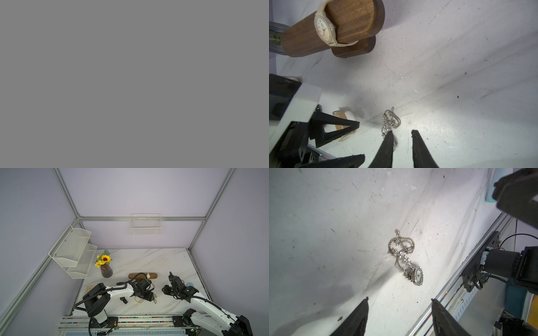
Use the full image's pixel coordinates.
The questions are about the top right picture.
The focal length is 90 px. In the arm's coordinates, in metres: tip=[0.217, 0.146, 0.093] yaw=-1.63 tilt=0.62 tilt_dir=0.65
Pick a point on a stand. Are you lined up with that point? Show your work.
Stand: at (356, 19)
Spot straight below the gripper: (421, 112)
Offset right in the picture ≈ -0.061 m
Offset up in the picture ≈ 0.123 m
Picture right, in the arm's axes = (cos(yaw), sin(yaw)) = (cos(-1.63), sin(-1.63)) = (-0.059, -0.998)
Picture up, in the arm's axes = (-sin(yaw), cos(yaw)) = (0.998, -0.059)
Move = offset right × picture right + offset up × picture up = -0.061 × (-0.059, -0.998) + 0.123 × (0.998, -0.059) = (0.126, 0.054) m
Goal = tip + move = (0.217, 0.146) + (0.126, 0.054) = (0.343, 0.200) m
Distance to move = √(0.126² + 0.054²) = 0.137 m
Lined up (within 0.02 m)? 0.137 ≥ 0.02, so no
